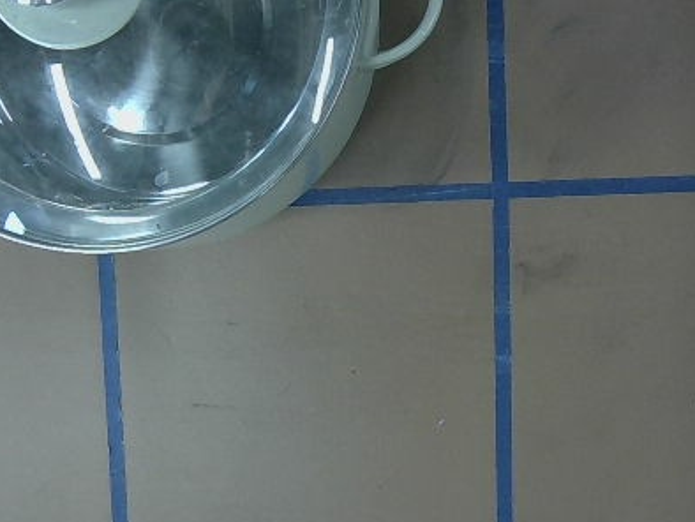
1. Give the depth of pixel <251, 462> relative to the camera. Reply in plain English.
The depth is 517 mm.
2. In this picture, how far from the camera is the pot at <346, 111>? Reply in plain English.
It's 388 mm away.
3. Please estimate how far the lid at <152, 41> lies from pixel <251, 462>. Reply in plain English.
263 mm
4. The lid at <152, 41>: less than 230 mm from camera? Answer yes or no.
no
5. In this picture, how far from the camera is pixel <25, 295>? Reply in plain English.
Looks like 514 mm.
